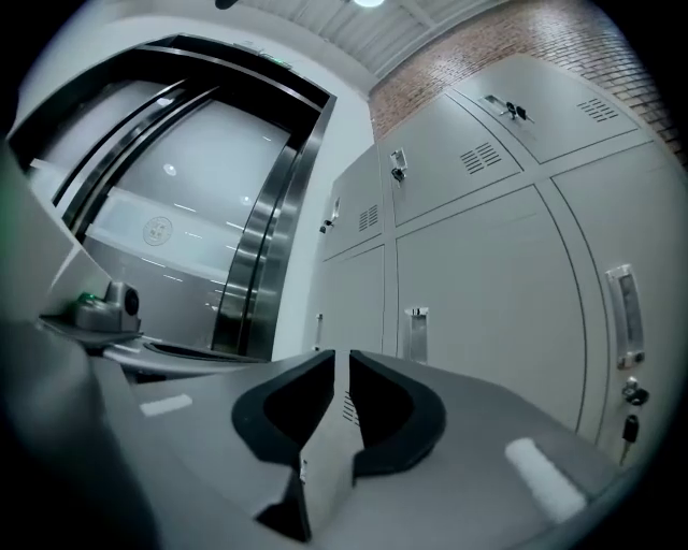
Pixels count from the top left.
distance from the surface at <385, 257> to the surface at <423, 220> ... 4 inches.
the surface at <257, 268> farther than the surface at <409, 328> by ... 16 inches.
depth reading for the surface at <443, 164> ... 11 inches.
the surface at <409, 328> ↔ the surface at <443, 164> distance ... 13 inches.
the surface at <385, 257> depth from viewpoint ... 13 inches.
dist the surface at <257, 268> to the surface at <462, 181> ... 29 inches.
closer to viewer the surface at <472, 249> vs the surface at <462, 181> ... The surface at <472, 249>.
